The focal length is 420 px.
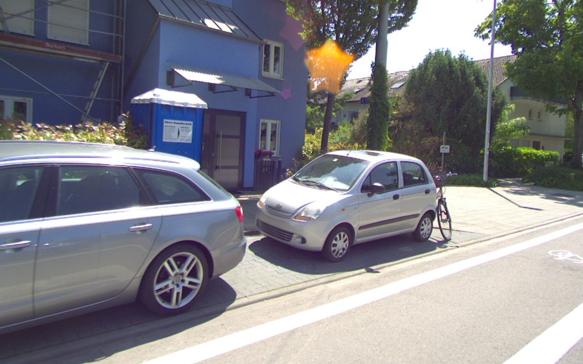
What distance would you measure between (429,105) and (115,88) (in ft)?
52.6

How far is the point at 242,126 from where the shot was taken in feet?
36.4

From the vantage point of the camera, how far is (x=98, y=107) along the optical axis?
427 inches

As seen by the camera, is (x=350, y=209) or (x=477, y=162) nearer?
(x=350, y=209)

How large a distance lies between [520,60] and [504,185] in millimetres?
8414

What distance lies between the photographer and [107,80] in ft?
35.8

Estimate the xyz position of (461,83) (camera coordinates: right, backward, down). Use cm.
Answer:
(829, -2066, -466)

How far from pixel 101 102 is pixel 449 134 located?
53.5 ft

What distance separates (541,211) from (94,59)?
505 inches

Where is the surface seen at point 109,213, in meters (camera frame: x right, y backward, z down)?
(-1.54, -3.47, 0.26)

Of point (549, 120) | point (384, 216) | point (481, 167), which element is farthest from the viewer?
point (549, 120)

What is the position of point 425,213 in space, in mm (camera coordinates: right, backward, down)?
(2349, -7549, 527)

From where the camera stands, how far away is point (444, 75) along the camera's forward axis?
830 inches

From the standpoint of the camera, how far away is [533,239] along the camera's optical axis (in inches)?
327

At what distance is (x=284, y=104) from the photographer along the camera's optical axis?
15223 mm

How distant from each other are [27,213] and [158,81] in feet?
22.4

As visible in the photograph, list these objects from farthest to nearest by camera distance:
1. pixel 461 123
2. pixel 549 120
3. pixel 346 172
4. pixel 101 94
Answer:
pixel 549 120
pixel 461 123
pixel 101 94
pixel 346 172

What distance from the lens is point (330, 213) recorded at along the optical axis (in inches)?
230

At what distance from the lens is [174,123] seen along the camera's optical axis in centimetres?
779

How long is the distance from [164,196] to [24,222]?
127 cm

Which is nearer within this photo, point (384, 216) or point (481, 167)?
point (384, 216)

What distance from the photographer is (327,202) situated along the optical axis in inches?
232
